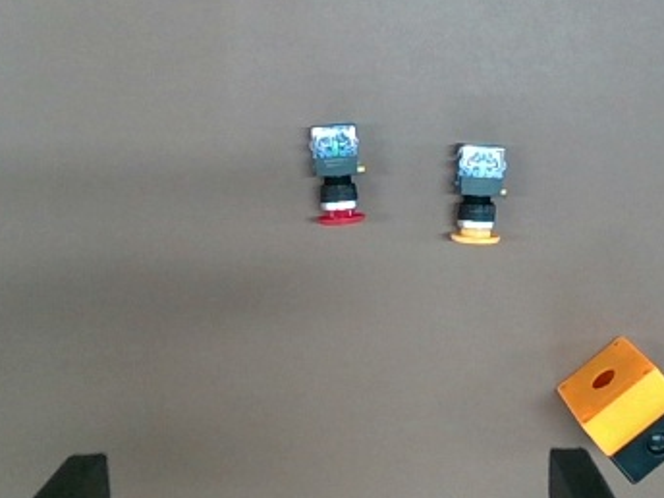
open gripper how much for the orange block (cm)? A rough figure will do. Return JSON.
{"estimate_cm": 7}
What's the depth of the orange block in this frame (cm)? A rough figure will do. Return JSON.
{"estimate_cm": 56}
